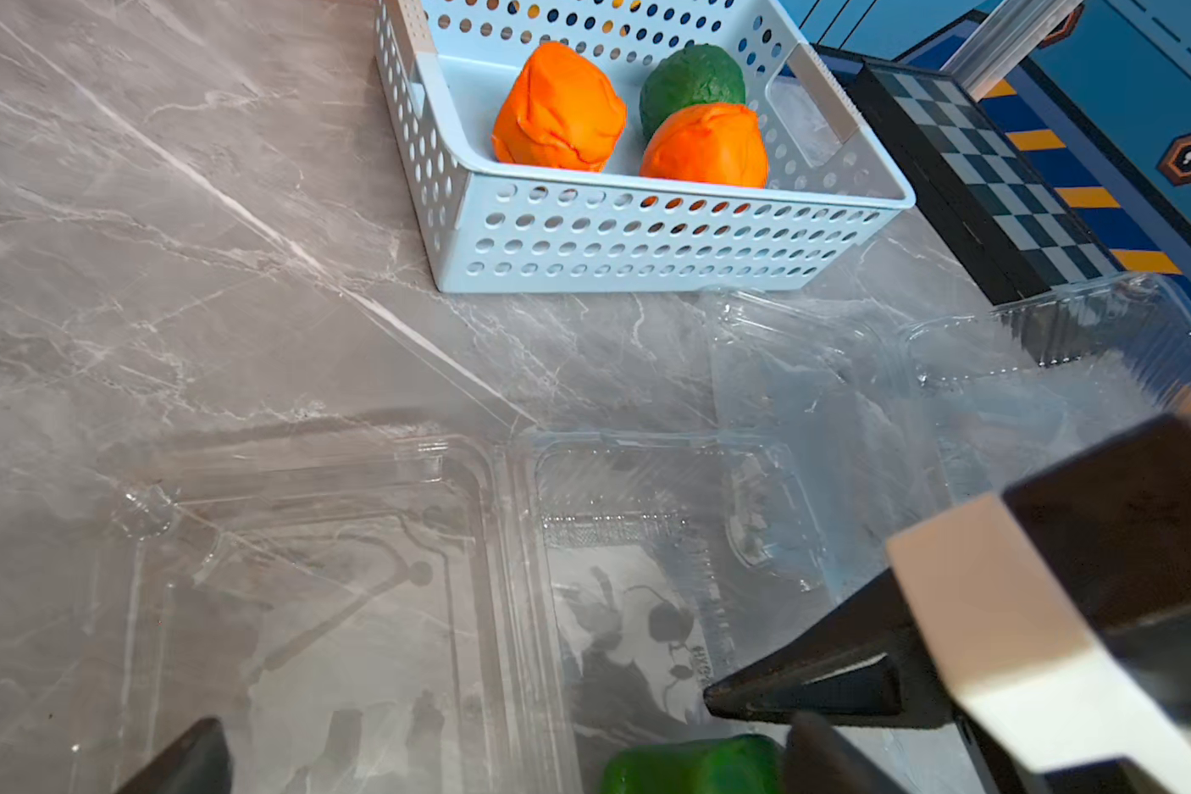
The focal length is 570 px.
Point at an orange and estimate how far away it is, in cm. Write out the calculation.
Pixel: (560, 124)
Edges: (510, 91), (614, 146)
Span in the image = √((614 - 510)² + (146 - 91)²) = 118 px
Physical span ≈ 6.5 cm
Distance = focal length × physical span / span in the image = 570 × 6.5 / 118 = 31.4 cm
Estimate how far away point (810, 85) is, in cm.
39.4
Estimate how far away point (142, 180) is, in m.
0.265
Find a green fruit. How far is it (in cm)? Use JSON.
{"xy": [695, 78], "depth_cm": 37.2}
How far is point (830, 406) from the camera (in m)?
0.357
